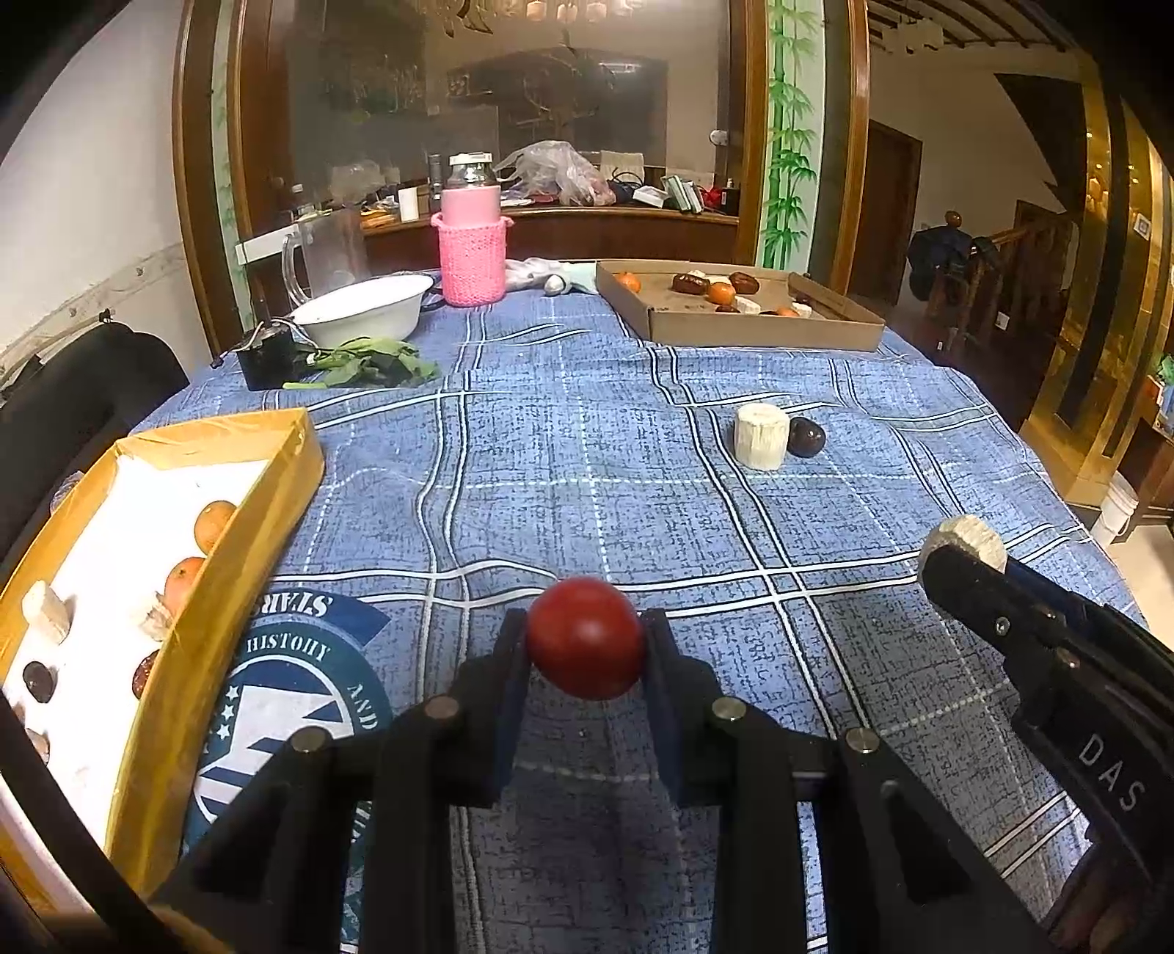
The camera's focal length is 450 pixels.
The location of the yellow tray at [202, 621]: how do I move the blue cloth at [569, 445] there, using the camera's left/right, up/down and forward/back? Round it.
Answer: left by 14 cm, then down by 8 cm, then back by 13 cm
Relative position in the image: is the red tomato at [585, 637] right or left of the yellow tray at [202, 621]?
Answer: right
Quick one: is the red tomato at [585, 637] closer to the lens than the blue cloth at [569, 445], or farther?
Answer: closer
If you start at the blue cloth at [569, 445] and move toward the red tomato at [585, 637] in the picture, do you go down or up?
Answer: down
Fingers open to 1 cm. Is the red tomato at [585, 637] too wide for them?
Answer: yep
